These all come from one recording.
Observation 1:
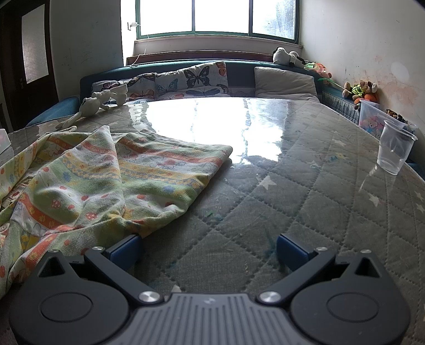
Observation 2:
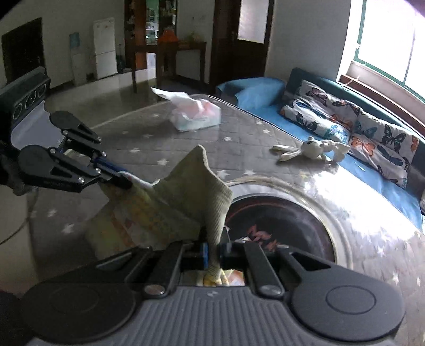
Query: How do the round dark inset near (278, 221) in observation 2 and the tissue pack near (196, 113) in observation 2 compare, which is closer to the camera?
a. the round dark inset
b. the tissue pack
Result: a
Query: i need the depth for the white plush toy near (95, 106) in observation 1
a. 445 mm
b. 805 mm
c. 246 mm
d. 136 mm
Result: a
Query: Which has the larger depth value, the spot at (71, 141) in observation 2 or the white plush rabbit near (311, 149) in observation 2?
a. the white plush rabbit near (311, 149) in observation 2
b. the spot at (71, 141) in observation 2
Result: a
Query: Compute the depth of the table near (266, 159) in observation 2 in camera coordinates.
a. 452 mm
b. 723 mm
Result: a
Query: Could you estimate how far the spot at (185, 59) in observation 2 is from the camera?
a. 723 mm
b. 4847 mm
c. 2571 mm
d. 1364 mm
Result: c
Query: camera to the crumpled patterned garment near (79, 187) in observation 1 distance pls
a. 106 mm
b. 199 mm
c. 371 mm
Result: b
